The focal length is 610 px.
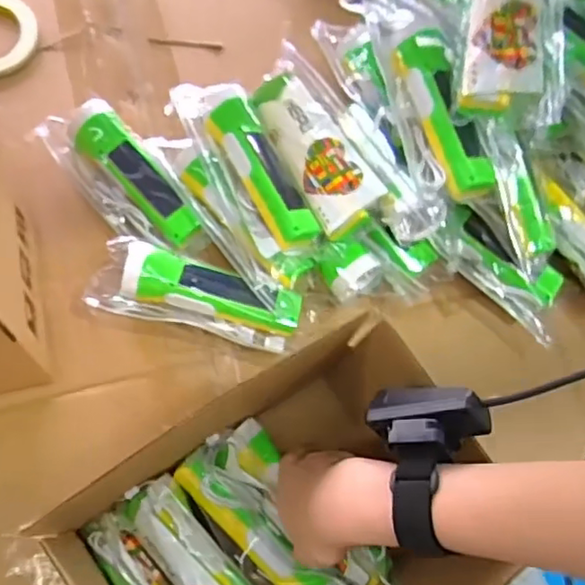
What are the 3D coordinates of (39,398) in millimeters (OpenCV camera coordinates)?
(-233, 98, 543)

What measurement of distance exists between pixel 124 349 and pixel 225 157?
21.0 centimetres

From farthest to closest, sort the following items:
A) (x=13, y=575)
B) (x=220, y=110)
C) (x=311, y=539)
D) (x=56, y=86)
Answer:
(x=56, y=86)
(x=220, y=110)
(x=13, y=575)
(x=311, y=539)

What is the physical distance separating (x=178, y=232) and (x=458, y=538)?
38.2 cm

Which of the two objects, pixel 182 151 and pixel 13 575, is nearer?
pixel 13 575

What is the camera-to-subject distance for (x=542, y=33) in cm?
52.8

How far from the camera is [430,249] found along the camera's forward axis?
627 mm

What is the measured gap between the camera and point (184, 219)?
591mm

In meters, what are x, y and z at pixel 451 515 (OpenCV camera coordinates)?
(0.087, 0.122, 0.332)

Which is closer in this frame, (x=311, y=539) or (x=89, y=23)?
(x=311, y=539)

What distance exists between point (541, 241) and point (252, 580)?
0.394 meters

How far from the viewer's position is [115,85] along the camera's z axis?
68.2cm

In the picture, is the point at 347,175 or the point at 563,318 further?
the point at 563,318

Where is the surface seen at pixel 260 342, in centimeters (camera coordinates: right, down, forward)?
(-3.1, 4.8, 57.8)

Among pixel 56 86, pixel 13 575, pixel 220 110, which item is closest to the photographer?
pixel 13 575

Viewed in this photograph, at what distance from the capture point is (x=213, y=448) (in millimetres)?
493

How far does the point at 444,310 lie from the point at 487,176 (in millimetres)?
150

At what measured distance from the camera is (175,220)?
59.0cm

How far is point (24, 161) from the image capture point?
0.627m

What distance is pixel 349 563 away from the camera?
18.57 inches

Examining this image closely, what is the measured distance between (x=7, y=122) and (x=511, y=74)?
1.625 ft

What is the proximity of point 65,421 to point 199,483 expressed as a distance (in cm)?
14.9

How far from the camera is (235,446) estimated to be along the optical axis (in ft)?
1.628
